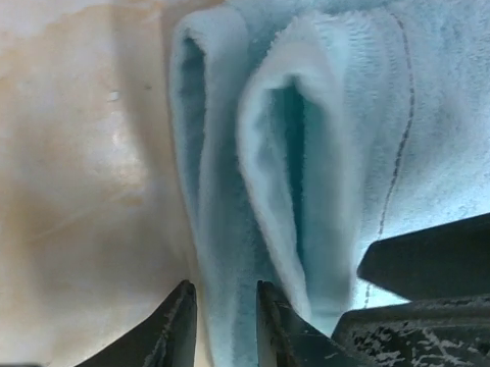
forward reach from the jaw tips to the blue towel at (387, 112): 0.05m.
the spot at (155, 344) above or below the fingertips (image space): Below.
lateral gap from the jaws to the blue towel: 0.06m to the right.
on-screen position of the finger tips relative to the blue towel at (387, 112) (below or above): Below.
